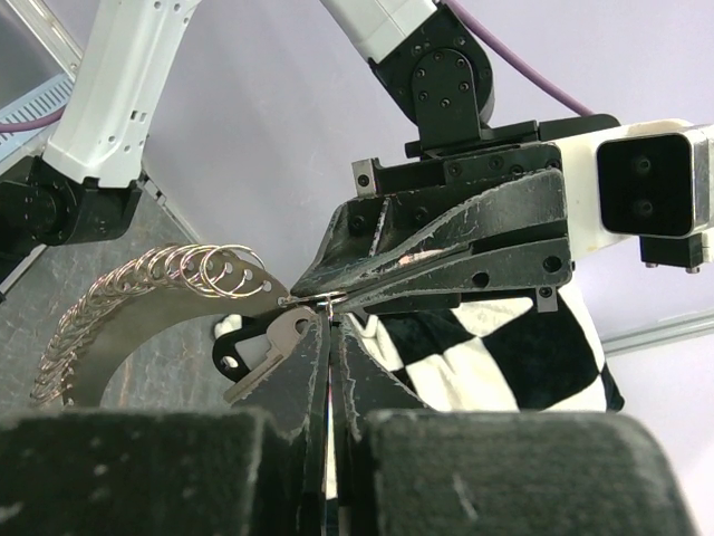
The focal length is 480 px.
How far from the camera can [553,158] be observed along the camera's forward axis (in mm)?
210

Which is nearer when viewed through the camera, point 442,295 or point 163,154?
point 442,295

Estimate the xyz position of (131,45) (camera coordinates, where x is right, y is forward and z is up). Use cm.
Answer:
(-17.1, 35.6, 16.9)

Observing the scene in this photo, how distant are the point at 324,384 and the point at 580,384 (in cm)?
77.4

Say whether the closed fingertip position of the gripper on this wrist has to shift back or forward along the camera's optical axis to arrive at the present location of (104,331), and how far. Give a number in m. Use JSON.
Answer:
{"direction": "forward", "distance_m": 0.025}

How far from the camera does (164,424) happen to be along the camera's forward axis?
0.108ft

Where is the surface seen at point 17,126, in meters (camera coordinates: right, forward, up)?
(-0.366, 0.500, 0.152)

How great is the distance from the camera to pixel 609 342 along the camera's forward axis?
3.029ft

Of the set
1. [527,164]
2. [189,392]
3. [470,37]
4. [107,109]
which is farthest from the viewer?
[189,392]

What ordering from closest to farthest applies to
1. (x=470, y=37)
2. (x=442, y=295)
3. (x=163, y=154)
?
(x=442, y=295)
(x=470, y=37)
(x=163, y=154)

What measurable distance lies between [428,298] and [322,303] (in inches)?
3.28

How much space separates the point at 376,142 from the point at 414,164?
0.495 metres

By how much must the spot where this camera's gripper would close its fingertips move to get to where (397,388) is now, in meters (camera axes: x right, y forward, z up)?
(0.016, -0.060, -0.005)

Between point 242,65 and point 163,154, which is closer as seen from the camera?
point 242,65

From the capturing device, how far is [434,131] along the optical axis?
11.17 inches

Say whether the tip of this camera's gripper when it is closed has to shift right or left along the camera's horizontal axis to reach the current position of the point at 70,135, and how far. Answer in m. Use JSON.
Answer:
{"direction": "left", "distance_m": 0.222}

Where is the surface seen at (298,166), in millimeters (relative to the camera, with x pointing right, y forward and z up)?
(-91, 741, 156)

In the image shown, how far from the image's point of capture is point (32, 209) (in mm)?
386

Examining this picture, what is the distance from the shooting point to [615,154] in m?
0.215

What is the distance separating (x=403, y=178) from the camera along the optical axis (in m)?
0.242

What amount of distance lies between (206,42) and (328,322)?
61.6cm

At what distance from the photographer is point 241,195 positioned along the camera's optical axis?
77.3 cm

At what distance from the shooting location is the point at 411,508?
0.099ft

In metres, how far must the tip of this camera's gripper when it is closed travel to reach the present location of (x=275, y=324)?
0.023

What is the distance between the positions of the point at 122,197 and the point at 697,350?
95.2 cm

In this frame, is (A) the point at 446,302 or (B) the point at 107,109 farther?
(B) the point at 107,109

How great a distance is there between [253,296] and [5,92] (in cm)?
53.9
